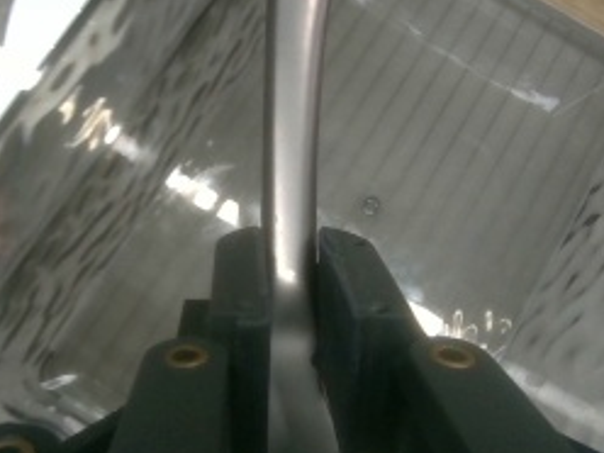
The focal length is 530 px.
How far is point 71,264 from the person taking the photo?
0.160 m

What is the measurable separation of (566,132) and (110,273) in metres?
0.199

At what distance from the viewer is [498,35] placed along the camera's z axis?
0.244 meters

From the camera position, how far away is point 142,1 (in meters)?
0.165

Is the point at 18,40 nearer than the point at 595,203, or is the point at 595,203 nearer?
the point at 18,40

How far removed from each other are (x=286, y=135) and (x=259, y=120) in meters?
0.137

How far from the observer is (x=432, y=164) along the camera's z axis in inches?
8.97

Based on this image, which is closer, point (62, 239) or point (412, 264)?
point (62, 239)

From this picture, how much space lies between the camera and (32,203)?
0.560 feet

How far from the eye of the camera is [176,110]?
0.215 meters

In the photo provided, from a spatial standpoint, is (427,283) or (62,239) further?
(427,283)

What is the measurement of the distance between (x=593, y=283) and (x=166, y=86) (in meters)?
0.174

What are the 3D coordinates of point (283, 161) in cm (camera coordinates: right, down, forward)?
(-0.3, -1.1, 8.7)

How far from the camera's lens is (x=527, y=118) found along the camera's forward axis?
9.39 inches

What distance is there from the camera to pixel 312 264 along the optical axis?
8.9cm

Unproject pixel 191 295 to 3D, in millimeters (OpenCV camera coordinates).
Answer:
(-43, 27, 202)

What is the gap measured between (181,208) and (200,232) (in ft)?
0.041
